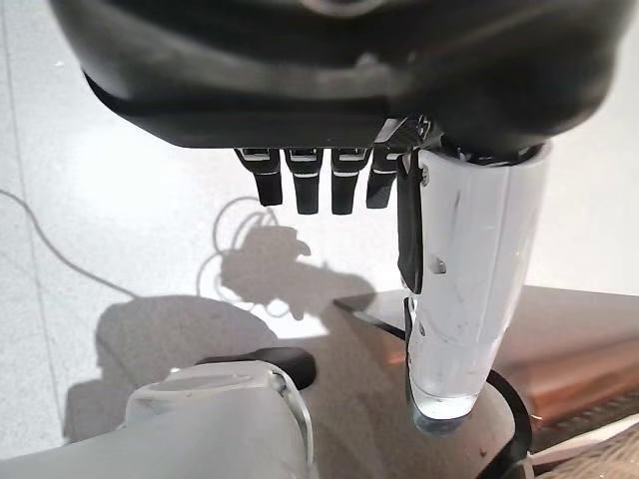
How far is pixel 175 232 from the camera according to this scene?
49.3cm

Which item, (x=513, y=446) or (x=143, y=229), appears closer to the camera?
(x=513, y=446)

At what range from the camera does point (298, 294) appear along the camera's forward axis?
516 mm

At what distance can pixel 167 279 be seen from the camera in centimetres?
47.6

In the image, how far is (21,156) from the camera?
47.0 centimetres

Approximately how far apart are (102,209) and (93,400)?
262mm

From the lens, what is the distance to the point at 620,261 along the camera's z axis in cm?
72.4

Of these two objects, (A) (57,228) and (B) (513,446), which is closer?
(B) (513,446)

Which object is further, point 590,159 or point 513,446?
point 590,159

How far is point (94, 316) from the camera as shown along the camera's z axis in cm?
44.6

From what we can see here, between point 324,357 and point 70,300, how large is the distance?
14.44 inches

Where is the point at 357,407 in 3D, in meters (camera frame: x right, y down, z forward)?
(0.047, 0.270, 0.503)

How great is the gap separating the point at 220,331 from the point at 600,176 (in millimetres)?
897

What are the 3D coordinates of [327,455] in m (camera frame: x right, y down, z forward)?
(0.000, 0.328, 0.479)

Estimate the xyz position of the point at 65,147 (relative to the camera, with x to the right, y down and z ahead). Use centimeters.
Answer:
(-39.2, -12.9, 48.5)

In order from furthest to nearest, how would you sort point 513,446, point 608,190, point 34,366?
point 608,190
point 34,366
point 513,446

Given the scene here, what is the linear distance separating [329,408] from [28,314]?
0.435 meters

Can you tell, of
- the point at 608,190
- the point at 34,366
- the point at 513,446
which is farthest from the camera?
the point at 608,190

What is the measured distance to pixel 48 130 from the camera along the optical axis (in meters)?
0.485

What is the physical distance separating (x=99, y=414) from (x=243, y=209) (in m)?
0.337

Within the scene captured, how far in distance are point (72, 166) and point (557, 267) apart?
0.897 metres

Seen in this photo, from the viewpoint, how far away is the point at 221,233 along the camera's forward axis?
0.509 meters

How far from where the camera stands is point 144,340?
1.486 ft
